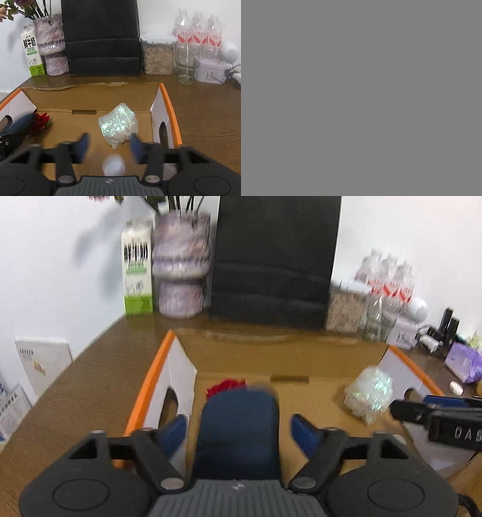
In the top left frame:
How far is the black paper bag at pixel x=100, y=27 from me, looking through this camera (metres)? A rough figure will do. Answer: 0.42 m
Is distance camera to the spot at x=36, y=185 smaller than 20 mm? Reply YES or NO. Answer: NO
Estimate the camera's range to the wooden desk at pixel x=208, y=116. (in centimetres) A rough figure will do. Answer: 28 cm
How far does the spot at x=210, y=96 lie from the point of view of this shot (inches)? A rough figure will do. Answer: 14 in
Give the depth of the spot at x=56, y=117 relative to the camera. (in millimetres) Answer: 314 mm
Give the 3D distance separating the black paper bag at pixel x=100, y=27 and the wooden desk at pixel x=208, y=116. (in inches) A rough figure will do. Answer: 16 in
